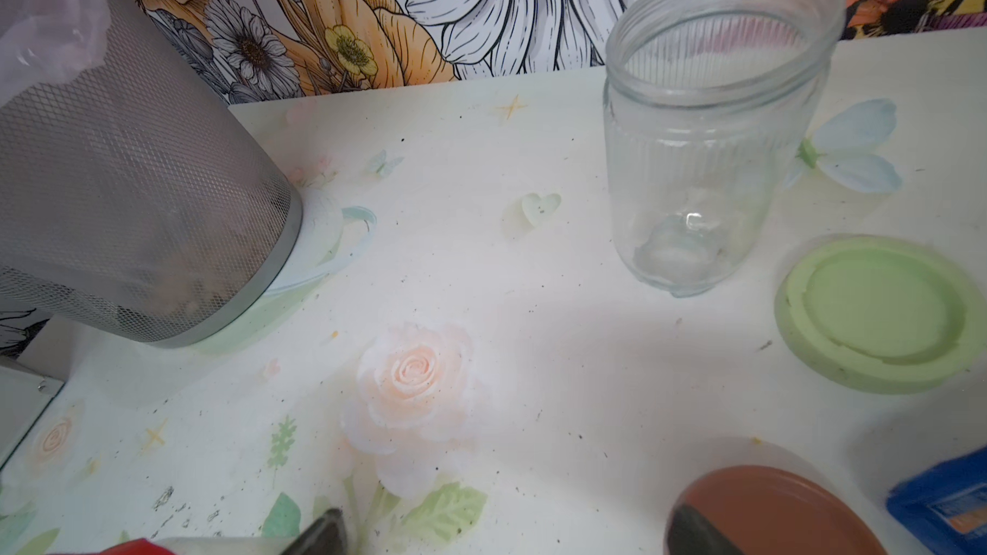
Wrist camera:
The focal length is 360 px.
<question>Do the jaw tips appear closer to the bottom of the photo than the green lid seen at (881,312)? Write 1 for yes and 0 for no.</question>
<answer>1</answer>
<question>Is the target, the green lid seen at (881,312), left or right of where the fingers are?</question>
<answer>right</answer>
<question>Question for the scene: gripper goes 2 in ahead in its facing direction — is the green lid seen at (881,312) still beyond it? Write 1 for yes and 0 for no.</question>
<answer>1</answer>
